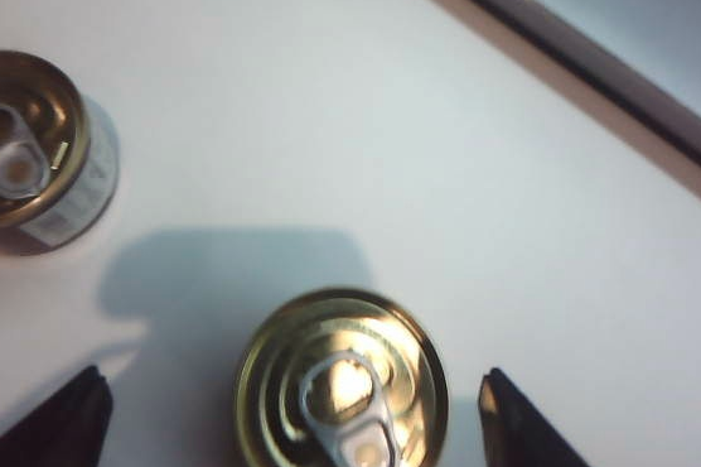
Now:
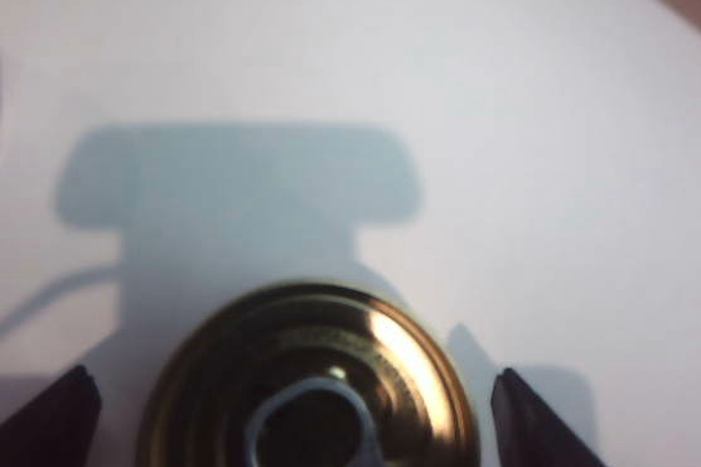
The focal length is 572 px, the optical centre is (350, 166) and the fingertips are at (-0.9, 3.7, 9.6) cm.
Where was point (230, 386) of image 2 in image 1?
[290, 357]
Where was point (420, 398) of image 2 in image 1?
[412, 368]
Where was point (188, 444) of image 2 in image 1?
[263, 394]
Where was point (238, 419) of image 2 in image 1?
[295, 379]
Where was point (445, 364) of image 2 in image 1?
[427, 347]
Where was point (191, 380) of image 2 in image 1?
[265, 353]
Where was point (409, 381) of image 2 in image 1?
[404, 356]
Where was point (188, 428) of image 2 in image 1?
[263, 383]
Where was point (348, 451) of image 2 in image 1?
[365, 402]
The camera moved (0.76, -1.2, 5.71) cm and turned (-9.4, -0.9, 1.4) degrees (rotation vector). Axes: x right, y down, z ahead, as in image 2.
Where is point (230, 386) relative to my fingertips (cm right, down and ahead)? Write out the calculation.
Same point in image 1: (290, 357)
Lens distortion: small
With the camera's turn undone = (290, 357) rotated by (9.4, 0.9, -1.4) degrees = (305, 258)
Parallax in y = 258 - 386 = -128 px
Pixels from centre = 258 - 166 = 92 px
Depth = (focal length * move down - pixels from centre * move ahead) / parallax = (572 * (-1.2) - 92 * 5.71) / (-128) = (-686.4 - 525.32) / (-128) = -1211.72 / (-128) = 9.5 cm
Right of the camera = (x - centre x) * depth / focal length = (230 - 350) * 9.5 / 572 = -2.0 cm
Down from the camera = (y - centre y) * depth / focal length = (386 - 166) * 9.5 / 572 = 3.7 cm
From the fingertips = (right, down, depth) - fingertips = (-2.0, 3.7, 9.5) - (-0.9, 3.7, 9.6) = (-1.1, 0.0, -0.1) cm
Between the fingers? yes
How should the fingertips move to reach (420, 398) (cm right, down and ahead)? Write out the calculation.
Same point in image 1: (412, 368)
Lens distortion: small
With the camera's turn undone = (412, 368) rotated by (9.4, 0.9, -1.4) degrees = (422, 266)
Parallax in y = 266 - 398 = -132 px
Pixels from centre = 266 - 166 = 100 px
Depth = (focal length * move down - pixels from centre * move ahead) / parallax = (572 * (-1.2) - 100 * 5.71) / (-132) = (-686.4 - 571) / (-132) = -1257.4 / (-132) = 9.5 cm
Right of the camera = (x - centre x) * depth / focal length = (420 - 350) * 9.5 / 572 = 1.2 cm
Down from the camera = (y - centre y) * depth / focal length = (398 - 166) * 9.5 / 572 = 3.9 cm
From the fingertips = (right, down, depth) - fingertips = (1.2, 3.9, 9.5) - (-0.9, 3.7, 9.6) = (2.1, 0.2, -0.1) cm
Between the fingers? maybe
